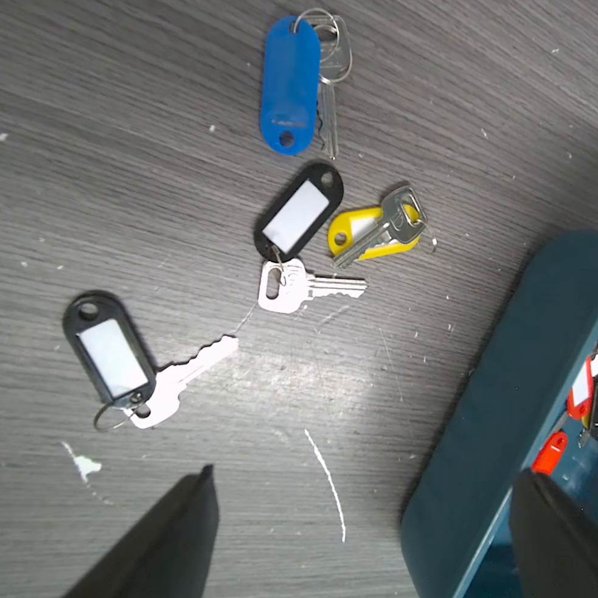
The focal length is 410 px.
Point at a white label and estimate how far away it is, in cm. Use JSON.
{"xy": [306, 204], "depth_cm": 18.2}
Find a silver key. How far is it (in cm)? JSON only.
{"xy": [299, 288], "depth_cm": 19.1}
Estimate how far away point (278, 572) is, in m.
0.227
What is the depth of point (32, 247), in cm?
15.1
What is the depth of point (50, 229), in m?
0.151
